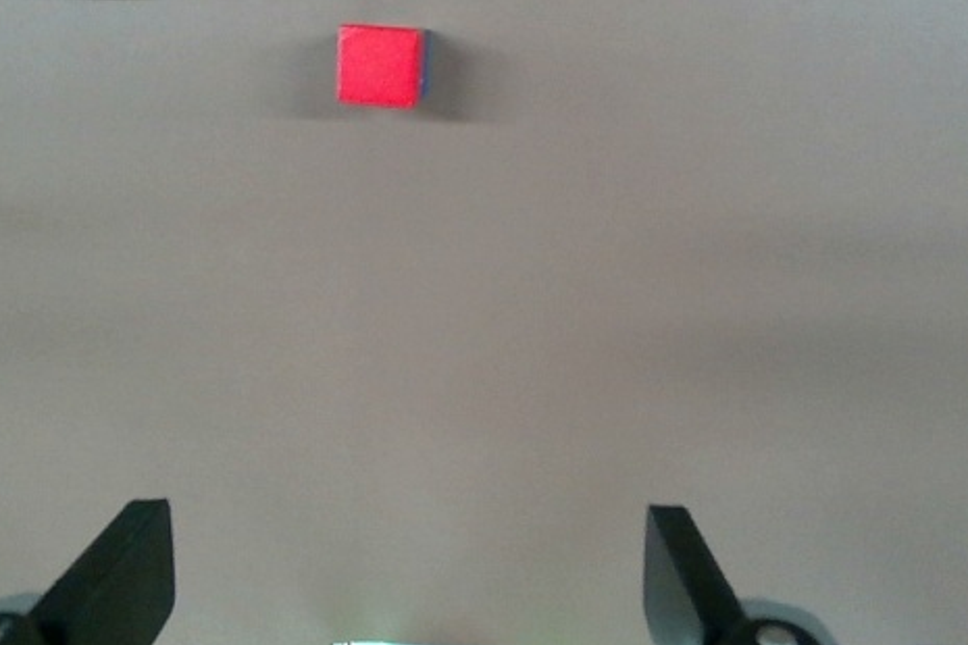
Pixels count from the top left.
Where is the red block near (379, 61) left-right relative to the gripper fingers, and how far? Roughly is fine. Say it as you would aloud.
five centimetres to the left
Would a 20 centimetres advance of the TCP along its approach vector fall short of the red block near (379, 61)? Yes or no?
yes
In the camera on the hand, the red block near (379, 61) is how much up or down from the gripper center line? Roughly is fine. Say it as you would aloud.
thirteen centimetres up
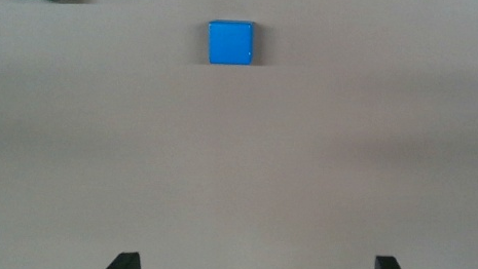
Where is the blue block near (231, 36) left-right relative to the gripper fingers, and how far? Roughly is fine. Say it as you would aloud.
five centimetres to the left
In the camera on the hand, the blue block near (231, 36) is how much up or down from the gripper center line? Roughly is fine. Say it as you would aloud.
twelve centimetres up
